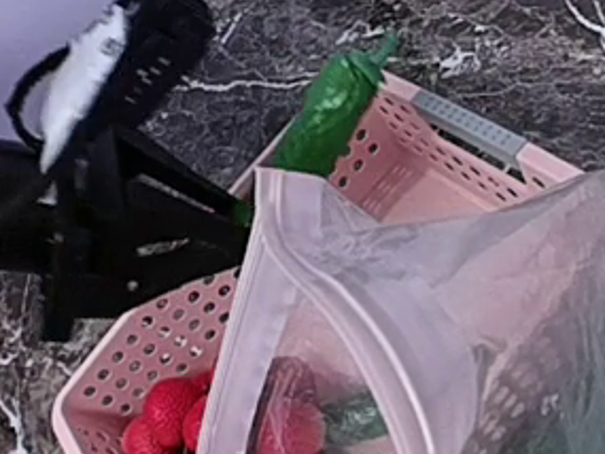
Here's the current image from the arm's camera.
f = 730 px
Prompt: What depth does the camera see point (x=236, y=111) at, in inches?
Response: 24.3in.

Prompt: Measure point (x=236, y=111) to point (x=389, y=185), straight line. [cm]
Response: 19.1cm.

